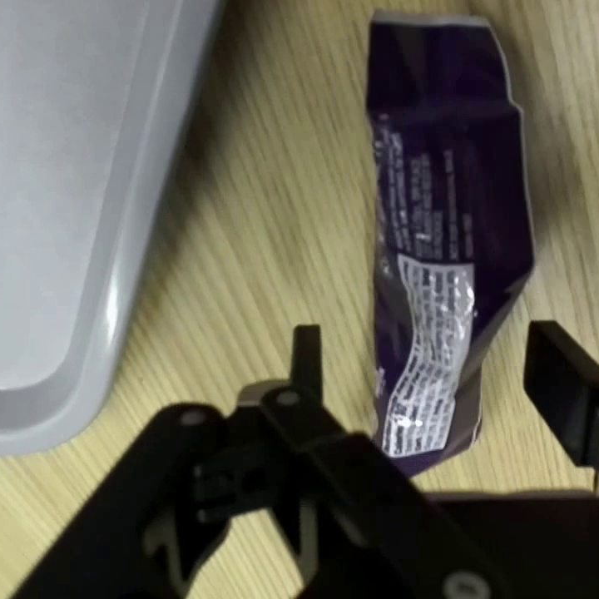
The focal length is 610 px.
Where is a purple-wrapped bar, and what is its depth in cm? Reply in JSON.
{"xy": [455, 256], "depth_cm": 14.7}
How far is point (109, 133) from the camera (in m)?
0.180
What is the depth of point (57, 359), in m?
0.224
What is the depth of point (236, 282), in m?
0.201
